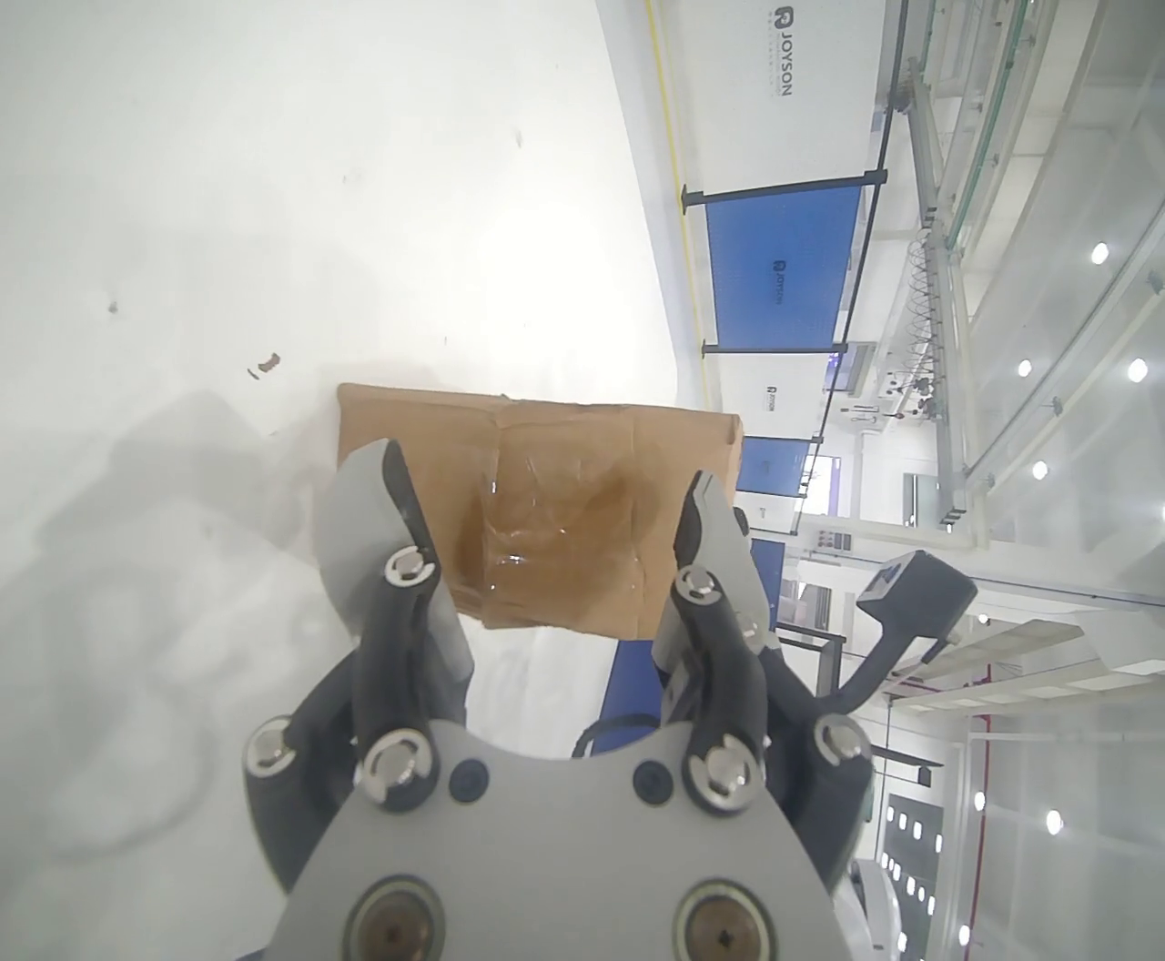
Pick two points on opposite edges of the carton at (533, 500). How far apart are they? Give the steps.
Actual size ≈ 7.8 cm
Edges: (524, 627), (541, 402)
Size in pixels = sqrt((541 - 524)^2 + (627 - 402)^2) = 226 px
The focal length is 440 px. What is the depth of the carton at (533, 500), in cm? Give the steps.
Depth = focal length * actual size / size in pixels = 440 * 7.8 / 226 = 15.2 cm
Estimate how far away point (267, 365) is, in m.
0.145
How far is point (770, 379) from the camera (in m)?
4.120
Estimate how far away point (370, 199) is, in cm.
17.2
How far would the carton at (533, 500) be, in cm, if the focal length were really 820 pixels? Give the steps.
Depth = focal length * actual size / size in pixels = 820 * 7.8 / 226 = 28.3 cm
